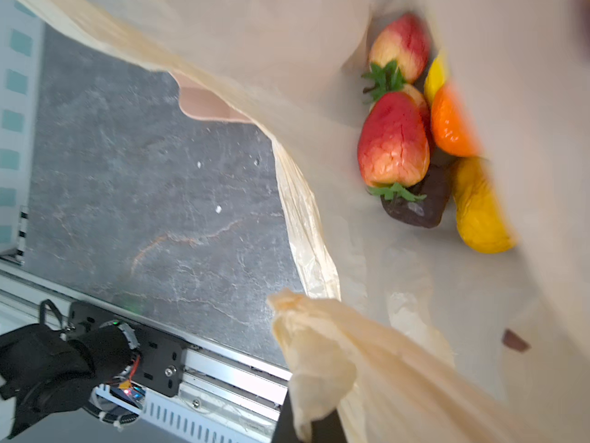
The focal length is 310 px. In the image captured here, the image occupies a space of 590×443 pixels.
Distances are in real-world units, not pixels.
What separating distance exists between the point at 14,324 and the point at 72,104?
33.9 centimetres

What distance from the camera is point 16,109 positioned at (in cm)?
54.1

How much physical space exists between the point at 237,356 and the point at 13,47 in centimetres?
58.6

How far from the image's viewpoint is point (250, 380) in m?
0.38

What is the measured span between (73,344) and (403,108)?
428mm

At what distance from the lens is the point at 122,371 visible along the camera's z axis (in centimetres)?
40.9

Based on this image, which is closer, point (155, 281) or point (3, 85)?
point (155, 281)

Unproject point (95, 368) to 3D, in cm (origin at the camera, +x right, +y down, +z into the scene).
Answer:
(-22.9, 15.8, 36.6)

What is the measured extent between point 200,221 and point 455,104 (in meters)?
0.31

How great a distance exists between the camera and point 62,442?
48.5 cm

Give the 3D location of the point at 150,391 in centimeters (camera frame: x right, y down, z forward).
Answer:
(-19.5, 21.5, 42.6)

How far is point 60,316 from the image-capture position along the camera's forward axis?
0.47 meters

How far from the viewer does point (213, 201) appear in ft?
1.28

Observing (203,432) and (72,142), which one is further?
(72,142)

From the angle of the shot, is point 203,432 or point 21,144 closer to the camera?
point 203,432

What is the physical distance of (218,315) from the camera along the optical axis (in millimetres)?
389

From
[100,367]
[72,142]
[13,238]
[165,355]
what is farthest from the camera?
[13,238]

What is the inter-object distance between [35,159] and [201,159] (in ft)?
1.00

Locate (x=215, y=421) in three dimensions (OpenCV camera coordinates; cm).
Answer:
(-9.8, 23.4, 39.1)

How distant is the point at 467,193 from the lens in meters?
0.25

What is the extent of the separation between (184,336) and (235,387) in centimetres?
9.0

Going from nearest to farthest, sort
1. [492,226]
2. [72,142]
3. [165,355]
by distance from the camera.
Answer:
1. [492,226]
2. [165,355]
3. [72,142]

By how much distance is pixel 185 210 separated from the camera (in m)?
0.40
